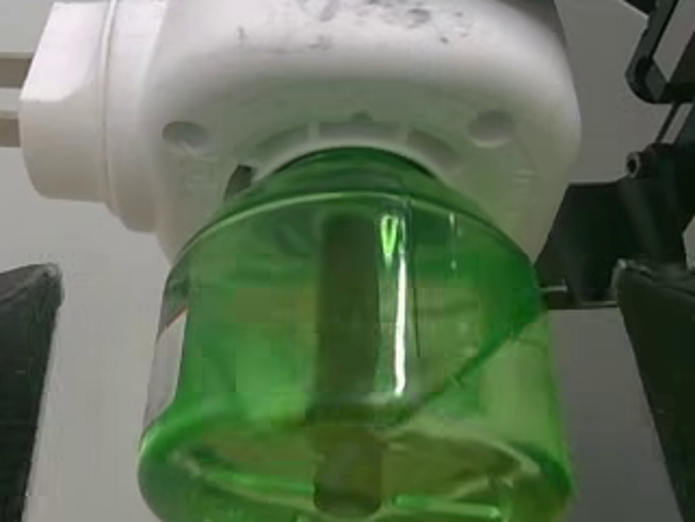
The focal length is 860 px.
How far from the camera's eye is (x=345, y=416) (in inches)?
3.14

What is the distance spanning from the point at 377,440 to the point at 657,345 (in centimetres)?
3.4

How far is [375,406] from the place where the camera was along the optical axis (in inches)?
3.15

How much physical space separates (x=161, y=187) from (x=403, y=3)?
1.43 inches

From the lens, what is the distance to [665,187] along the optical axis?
150mm

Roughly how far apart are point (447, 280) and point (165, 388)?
31mm

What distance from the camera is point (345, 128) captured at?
96mm

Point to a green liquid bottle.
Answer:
[347,347]

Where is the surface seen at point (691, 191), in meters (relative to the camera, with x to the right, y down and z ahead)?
(0.057, -0.012, 0.146)

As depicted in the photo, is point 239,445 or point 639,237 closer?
point 239,445

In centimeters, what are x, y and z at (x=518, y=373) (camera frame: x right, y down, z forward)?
(1.7, 1.1, 8.8)

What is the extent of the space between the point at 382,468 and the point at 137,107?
0.161 feet

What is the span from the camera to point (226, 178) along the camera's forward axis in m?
0.102

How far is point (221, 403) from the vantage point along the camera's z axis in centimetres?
8.2

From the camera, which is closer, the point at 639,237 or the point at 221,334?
the point at 221,334

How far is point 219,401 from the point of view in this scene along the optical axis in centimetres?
8.2

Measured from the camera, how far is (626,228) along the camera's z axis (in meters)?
0.150
